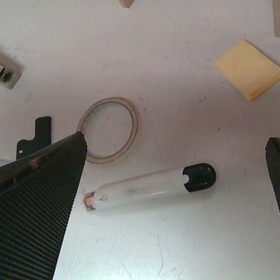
Could you tell me how far to the left or right the marker at (151, 187) is from the fingers?
(A) left by 29 millimeters
(B) right by 29 millimeters
Answer: (A)
I'd like the distance from the camera to the marker at (151, 187).
(A) 315 millimeters
(B) 590 millimeters
Answer: (A)
